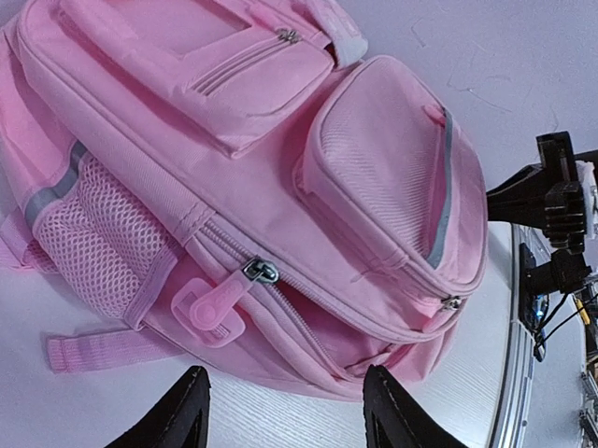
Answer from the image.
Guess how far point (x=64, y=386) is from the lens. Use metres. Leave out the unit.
0.159
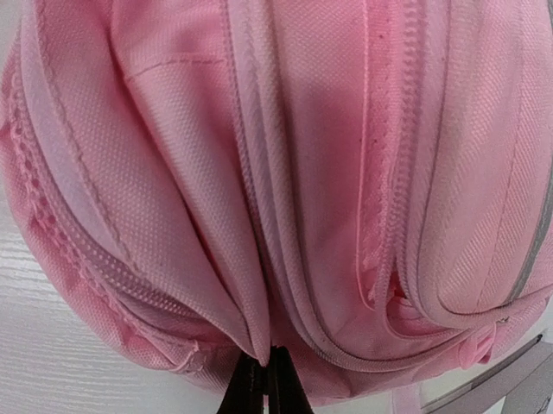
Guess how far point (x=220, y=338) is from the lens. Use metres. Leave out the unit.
0.097
